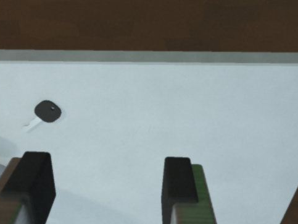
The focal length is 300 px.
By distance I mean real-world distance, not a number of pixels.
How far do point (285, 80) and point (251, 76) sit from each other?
37 mm

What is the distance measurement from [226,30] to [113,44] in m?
0.358

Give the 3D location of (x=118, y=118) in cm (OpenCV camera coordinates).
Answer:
(-3.4, 0.7, 33.7)

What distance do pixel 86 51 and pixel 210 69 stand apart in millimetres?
130

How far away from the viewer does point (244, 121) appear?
1.133 feet

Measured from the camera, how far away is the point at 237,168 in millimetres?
390

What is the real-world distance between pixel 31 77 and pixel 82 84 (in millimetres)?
51

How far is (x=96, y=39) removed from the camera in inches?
37.14

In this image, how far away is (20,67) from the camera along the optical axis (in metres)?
0.297

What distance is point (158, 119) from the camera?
0.340 m

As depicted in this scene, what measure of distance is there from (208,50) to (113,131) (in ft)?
2.316

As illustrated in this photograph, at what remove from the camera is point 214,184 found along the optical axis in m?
0.407

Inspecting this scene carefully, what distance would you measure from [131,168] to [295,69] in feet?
0.728

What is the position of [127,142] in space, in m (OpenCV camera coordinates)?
(-0.026, 0.037, 0.359)

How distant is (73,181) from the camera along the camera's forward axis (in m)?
0.395

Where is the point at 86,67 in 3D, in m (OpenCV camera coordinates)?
(-0.063, -0.044, 0.299)

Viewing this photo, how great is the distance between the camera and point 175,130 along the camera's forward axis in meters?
0.350

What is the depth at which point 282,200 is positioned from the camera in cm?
43.3
